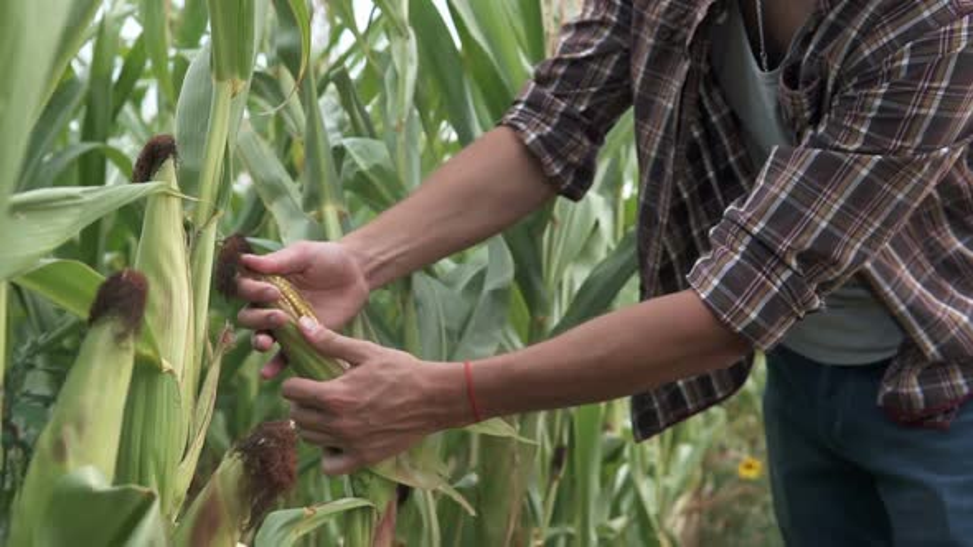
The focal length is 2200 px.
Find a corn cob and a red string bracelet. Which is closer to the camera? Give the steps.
Corn cob: at (172, 340), depth ≈ 173.6 cm
Red string bracelet: at (470, 392), depth ≈ 211.1 cm
Compare the depths: 173.6 < 211.1
Closer: corn cob
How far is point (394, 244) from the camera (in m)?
2.297
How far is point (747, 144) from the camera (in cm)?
240.6
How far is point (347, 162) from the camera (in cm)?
242.2
